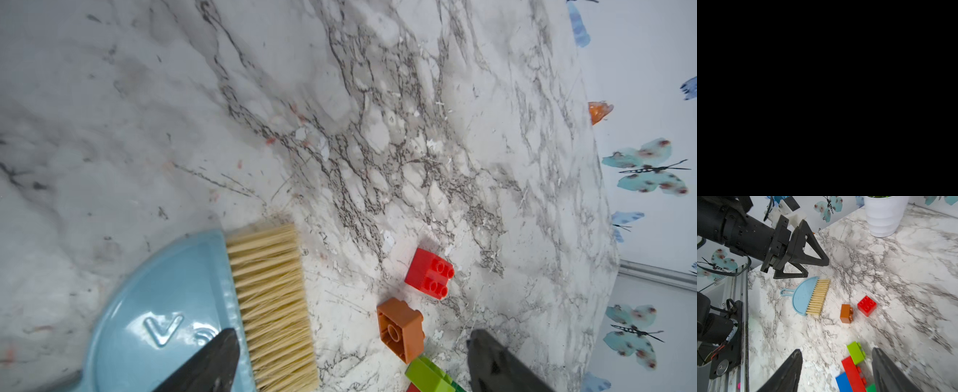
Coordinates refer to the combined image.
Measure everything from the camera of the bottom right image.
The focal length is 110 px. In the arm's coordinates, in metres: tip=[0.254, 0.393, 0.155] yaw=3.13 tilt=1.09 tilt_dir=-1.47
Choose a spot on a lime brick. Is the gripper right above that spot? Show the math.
Lime brick: at (855, 353)
Spot straight below the gripper: (849, 366)
Error right in the picture ≈ 0.011 m
Error up in the picture ≈ 0.018 m
Picture right, in the arm's axes = (cos(yaw), sin(yaw)) = (cos(3.13), sin(3.13)) = (-1.000, 0.012)
Picture up, in the arm's axes = (-sin(yaw), cos(yaw)) = (-0.012, -1.000)
Move = error right × picture right + error up × picture up = 0.011 × (-1.000, 0.012) + 0.018 × (-0.012, -1.000) = (-0.011, -0.018) m
Target = tip + move = (0.254, 0.393) + (-0.011, -0.018) = (0.243, 0.375) m
Length of the move = √((-0.011)² + (-0.018)²) = 0.021 m
Lined up (within 0.02 m)? 0.021 ≥ 0.02, so no
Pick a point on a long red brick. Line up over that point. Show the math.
Long red brick: at (853, 374)
Spot straight below the gripper: (849, 366)
Error right in the picture ≈ 0.005 m
Error up in the picture ≈ -0.011 m
Picture right, in the arm's axes = (cos(yaw), sin(yaw)) = (cos(3.13), sin(3.13)) = (-1.000, 0.012)
Picture up, in the arm's axes = (-sin(yaw), cos(yaw)) = (-0.012, -1.000)
Move = error right × picture right + error up × picture up = 0.005 × (-1.000, 0.012) + (-0.011) × (-0.012, -1.000) = (-0.005, 0.011) m
Target = tip + move = (0.254, 0.393) + (-0.005, 0.011) = (0.249, 0.404) m
Length of the move = √((-0.005)² + 0.011²) = 0.012 m
Lined up to begin with (within 0.02 m)? 0.012 < 0.02, so yes
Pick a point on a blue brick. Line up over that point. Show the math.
Blue brick: at (844, 382)
Spot straight below the gripper: (849, 366)
Error right in the picture ≈ -0.011 m
Error up in the picture ≈ -0.022 m
Picture right, in the arm's axes = (cos(yaw), sin(yaw)) = (cos(3.13), sin(3.13)) = (-1.000, 0.012)
Picture up, in the arm's axes = (-sin(yaw), cos(yaw)) = (-0.012, -1.000)
Move = error right × picture right + error up × picture up = -0.011 × (-1.000, 0.012) + (-0.022) × (-0.012, -1.000) = (0.011, 0.022) m
Target = tip + move = (0.254, 0.393) + (0.011, 0.022) = (0.265, 0.415) m
Length of the move = √(0.011² + 0.022²) = 0.025 m
Lined up to begin with (within 0.02 m)? 0.025 ≥ 0.02, so no
